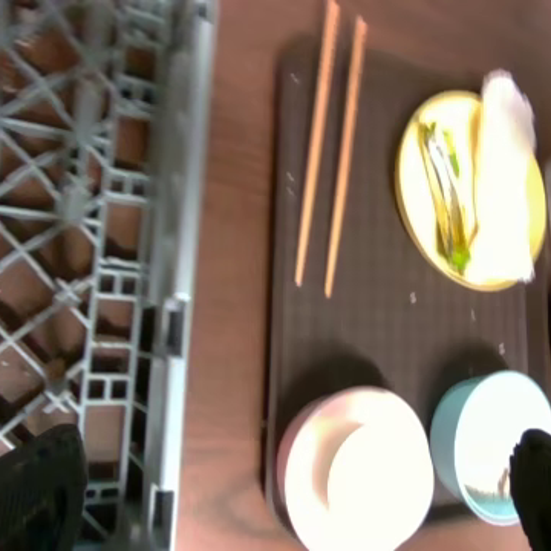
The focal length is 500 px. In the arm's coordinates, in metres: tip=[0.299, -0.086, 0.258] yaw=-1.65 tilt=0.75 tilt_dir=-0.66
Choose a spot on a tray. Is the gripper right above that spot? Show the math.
Tray: pixel (407, 334)
Where the gripper would land: (116, 379)
Error right in the picture ≈ 0.242 m
Error up in the picture ≈ 0.036 m
Picture right, in the arm's axes = (cos(yaw), sin(yaw)) = (cos(-1.65), sin(-1.65)) = (-0.079, -0.997)
Picture up, in the arm's axes = (-sin(yaw), cos(yaw)) = (0.997, -0.079)
Move = error right · picture right + error up · picture up = 0.242 · (-0.079, -0.997) + 0.036 · (0.997, -0.079) = (0.017, -0.244) m
New position = tip + move = (0.299, -0.086) + (0.017, -0.244) = (0.316, -0.330) m
Length of the move = √(0.017² + (-0.244)²) = 0.245 m
Lined up (within 0.02 m)? 0.245 ≥ 0.02, so no
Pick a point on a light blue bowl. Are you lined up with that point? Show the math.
Light blue bowl: pixel (499, 398)
Where the gripper would land: (116, 379)
Error right in the picture ≈ 0.330 m
Error up in the picture ≈ -0.021 m
Picture right, in the arm's axes = (cos(yaw), sin(yaw)) = (cos(-1.65), sin(-1.65)) = (-0.079, -0.997)
Picture up, in the arm's axes = (-sin(yaw), cos(yaw)) = (0.997, -0.079)
Move = error right · picture right + error up · picture up = 0.330 · (-0.079, -0.997) + (-0.021) · (0.997, -0.079) = (-0.047, -0.327) m
New position = tip + move = (0.299, -0.086) + (-0.047, -0.327) = (0.252, -0.413) m
Length of the move = √((-0.047)² + (-0.327)²) = 0.330 m
Lined up (within 0.02 m)? 0.330 ≥ 0.02, so no
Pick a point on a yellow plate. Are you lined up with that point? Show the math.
Yellow plate: pixel (452, 106)
Where the gripper would land: (116, 379)
Error right in the picture ≈ 0.281 m
Error up in the picture ≈ 0.250 m
Picture right, in the arm's axes = (cos(yaw), sin(yaw)) = (cos(-1.65), sin(-1.65)) = (-0.079, -0.997)
Picture up, in the arm's axes = (-sin(yaw), cos(yaw)) = (0.997, -0.079)
Move = error right · picture right + error up · picture up = 0.281 · (-0.079, -0.997) + 0.250 · (0.997, -0.079) = (0.227, -0.300) m
New position = tip + move = (0.299, -0.086) + (0.227, -0.300) = (0.526, -0.386) m
Length of the move = √(0.227² + (-0.300)²) = 0.376 m
Lined up (within 0.02 m)? 0.376 ≥ 0.02, so no
